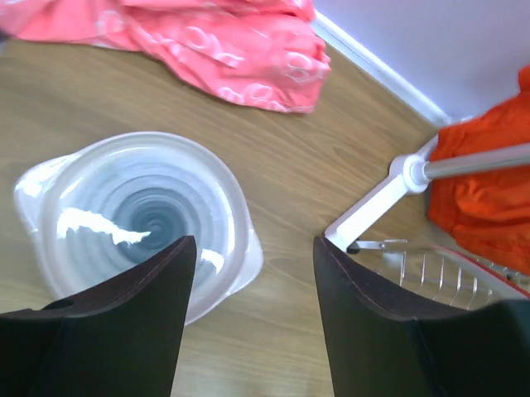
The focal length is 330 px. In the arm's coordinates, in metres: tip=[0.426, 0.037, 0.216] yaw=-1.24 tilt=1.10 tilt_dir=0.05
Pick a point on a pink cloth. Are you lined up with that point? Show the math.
Pink cloth: pixel (252, 53)
Where the gripper would land, going straight down: (164, 248)
Error right in the image ≈ 0.063 m
Error up in the image ≈ 0.191 m
Image right, in the arm's axes = (cos(yaw), sin(yaw)) = (cos(-1.24), sin(-1.24)) = (0.325, -0.946)
Image up, in the arm's axes = (-sin(yaw), cos(yaw)) = (0.946, 0.325)
Move = error right × image right + error up × image up = 0.063 × (0.325, -0.946) + 0.191 × (0.946, 0.325) = (0.201, 0.002) m
Target = tip + move = (0.426, 0.037) + (0.201, 0.002) = (0.627, 0.039) m
Length of the move = √(0.201² + 0.002²) = 0.201 m
Lined up (within 0.02 m)? 0.201 ≥ 0.02, so no
